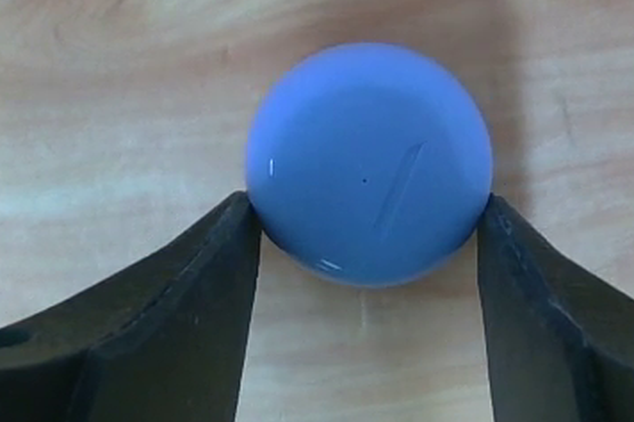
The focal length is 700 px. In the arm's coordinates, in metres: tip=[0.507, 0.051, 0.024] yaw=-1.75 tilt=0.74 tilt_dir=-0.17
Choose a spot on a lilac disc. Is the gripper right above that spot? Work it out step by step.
Lilac disc: at (371, 145)
Where the gripper would land: (369, 214)
Gap right in the image ~ 0.001 m
Gap up in the image ~ 0.018 m
Image right, in the arm's axes = (cos(yaw), sin(yaw)) = (cos(-1.75), sin(-1.75)) = (-0.178, -0.984)
Image up, in the arm's axes = (-sin(yaw), cos(yaw)) = (0.984, -0.178)
Move = gap right * image right + gap up * image up = 0.001 * (-0.178, -0.984) + 0.018 * (0.984, -0.178) = (0.018, -0.004) m
Goal = tip + move = (0.507, 0.051) + (0.018, -0.004) = (0.525, 0.047) m
Distance to move = sqrt(0.018**2 + (-0.004)**2) = 0.018 m
Lined up (within 0.02 m)? 0.018 < 0.02, so yes
